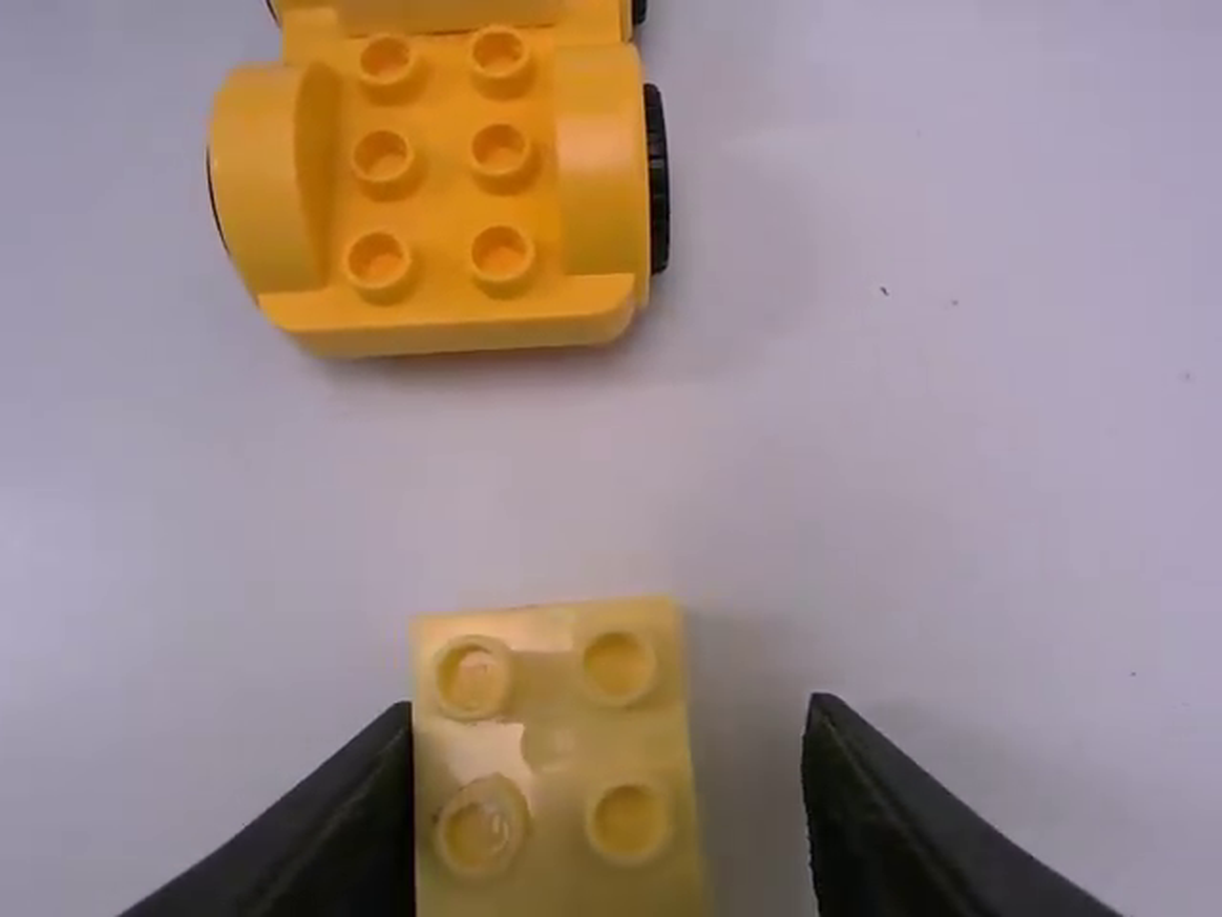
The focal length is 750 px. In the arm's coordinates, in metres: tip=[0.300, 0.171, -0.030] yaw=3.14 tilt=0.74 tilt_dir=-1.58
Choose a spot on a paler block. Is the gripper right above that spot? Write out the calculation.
Paler block: at (548, 715)
Spot straight below the gripper: (618, 741)
Error right in the image: about -0.008 m
Error up in the image: about 0.004 m
Image right, in the arm's axes = (cos(yaw), sin(yaw)) = (cos(3.14), sin(3.14)) = (-1.000, 0.002)
Image up, in the arm's axes = (-sin(yaw), cos(yaw)) = (-0.002, -1.000)
Move = error right * image right + error up * image up = -0.008 * (-1.000, 0.002) + 0.004 * (-0.002, -1.000) = (0.008, -0.004) m
Goal = tip + move = (0.300, 0.171) + (0.008, -0.004) = (0.308, 0.167) m
Distance to move = sqrt(0.008^2 + (-0.004)^2) = 0.009 m
Lined up (within 0.02 m)? 0.009 < 0.02, so yes
